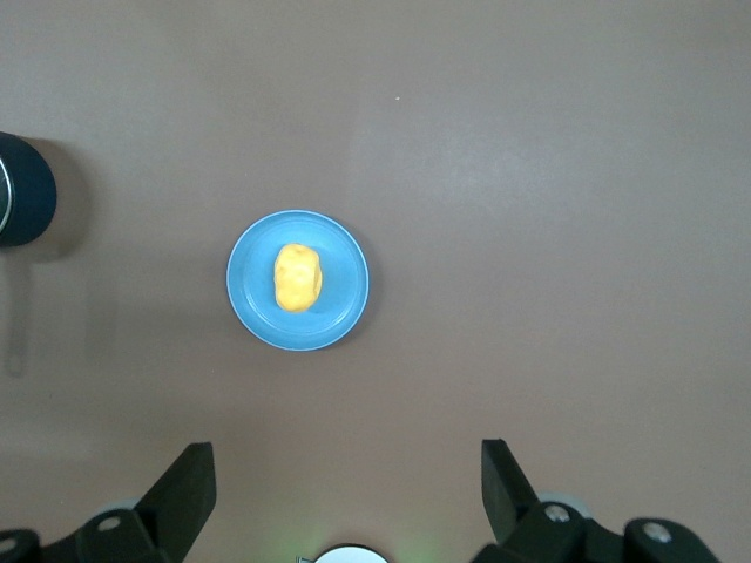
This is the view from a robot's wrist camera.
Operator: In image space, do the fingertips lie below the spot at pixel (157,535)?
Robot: no
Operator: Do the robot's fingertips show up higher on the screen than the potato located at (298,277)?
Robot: no
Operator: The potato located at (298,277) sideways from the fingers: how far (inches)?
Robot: 3.5 in to the left
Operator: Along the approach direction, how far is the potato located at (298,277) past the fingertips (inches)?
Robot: 17.1 in
